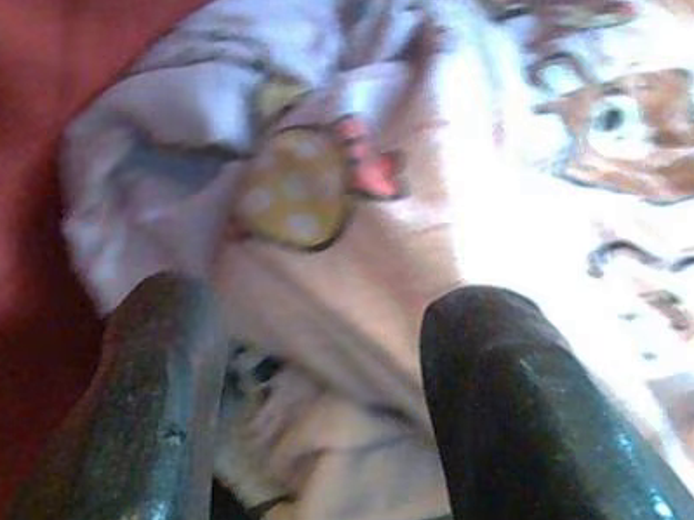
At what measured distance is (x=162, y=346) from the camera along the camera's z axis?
0.073 meters

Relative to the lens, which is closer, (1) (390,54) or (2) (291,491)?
(2) (291,491)

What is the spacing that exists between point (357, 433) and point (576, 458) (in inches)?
10.36

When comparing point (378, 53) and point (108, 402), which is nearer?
point (108, 402)

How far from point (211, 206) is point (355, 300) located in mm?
95

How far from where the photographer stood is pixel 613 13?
709 mm

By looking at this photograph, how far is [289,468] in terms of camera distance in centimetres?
33.9

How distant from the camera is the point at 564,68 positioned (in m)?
0.601

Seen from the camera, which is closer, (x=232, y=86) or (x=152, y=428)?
(x=152, y=428)

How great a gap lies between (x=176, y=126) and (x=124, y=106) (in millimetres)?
29

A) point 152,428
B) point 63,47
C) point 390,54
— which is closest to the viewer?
point 152,428

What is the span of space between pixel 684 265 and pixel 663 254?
0.042 feet

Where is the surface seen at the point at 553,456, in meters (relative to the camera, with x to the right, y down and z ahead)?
(0.019, 0.018, 0.065)

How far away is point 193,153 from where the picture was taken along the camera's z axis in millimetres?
357

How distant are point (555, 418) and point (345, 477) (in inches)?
10.59

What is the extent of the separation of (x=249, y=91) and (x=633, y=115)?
1.074 feet

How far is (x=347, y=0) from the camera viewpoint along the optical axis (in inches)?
19.00

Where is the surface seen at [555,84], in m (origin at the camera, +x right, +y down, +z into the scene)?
(0.164, -0.140, 0.580)

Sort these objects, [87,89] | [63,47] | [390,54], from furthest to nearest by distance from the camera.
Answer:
[390,54], [87,89], [63,47]

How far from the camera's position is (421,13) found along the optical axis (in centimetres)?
46.1

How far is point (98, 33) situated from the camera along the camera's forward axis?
0.308 metres

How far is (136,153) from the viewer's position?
0.355 m

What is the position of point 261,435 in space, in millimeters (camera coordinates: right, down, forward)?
(-44, 90, 351)
